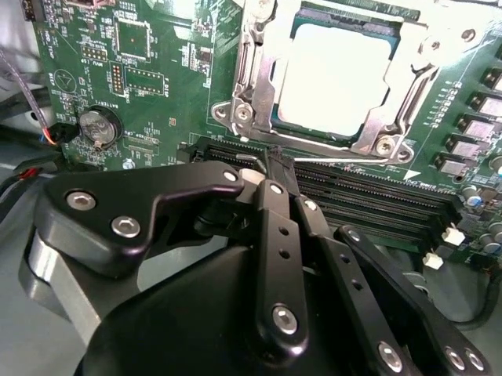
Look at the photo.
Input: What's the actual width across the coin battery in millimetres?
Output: approximately 22mm
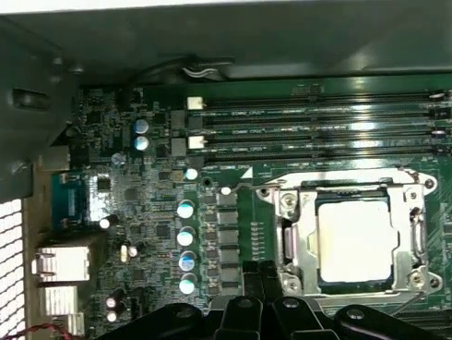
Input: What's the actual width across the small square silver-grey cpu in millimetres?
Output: approximately 43mm
